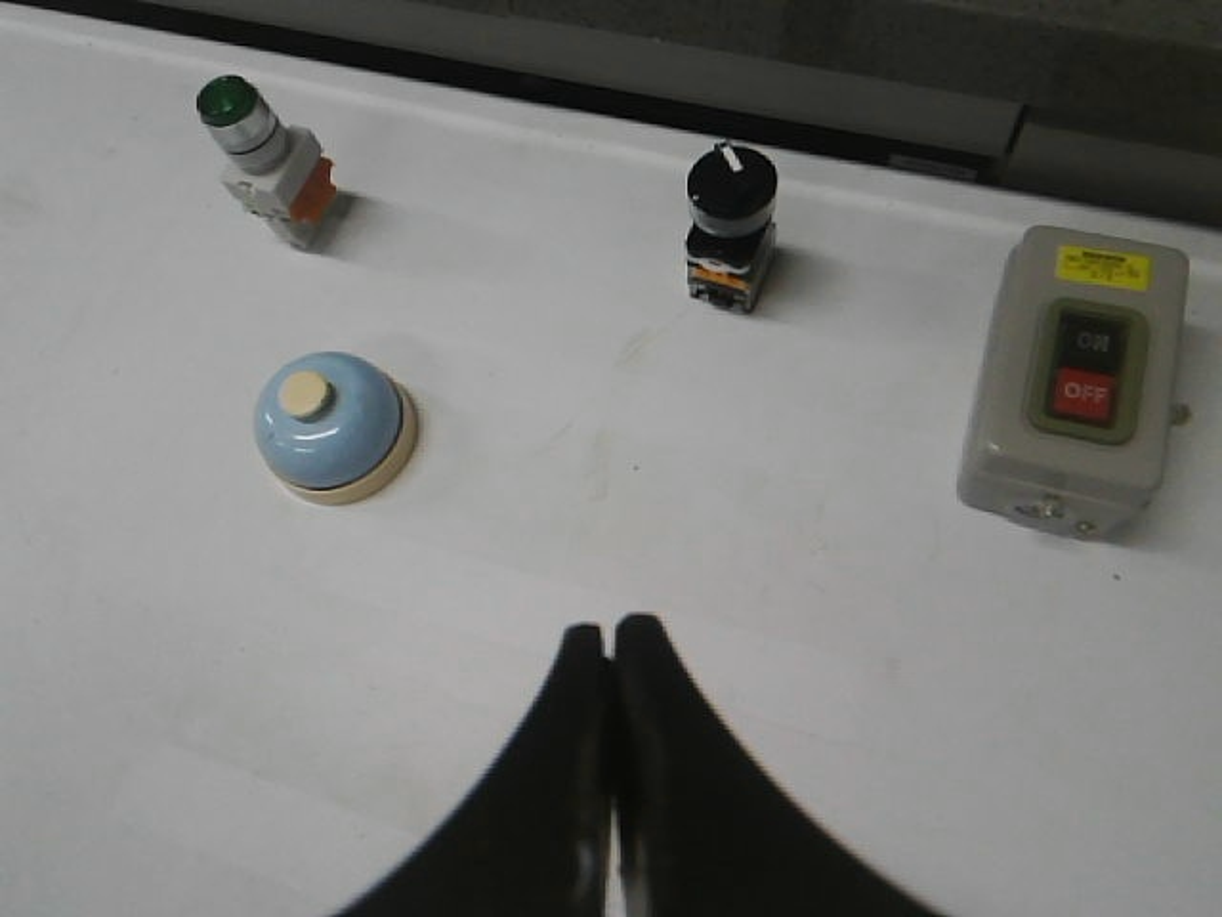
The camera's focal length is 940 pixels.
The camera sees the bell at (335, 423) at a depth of 36.9 cm.
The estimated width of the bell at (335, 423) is 6.2 cm.
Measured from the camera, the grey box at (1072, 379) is 32.2 cm away.
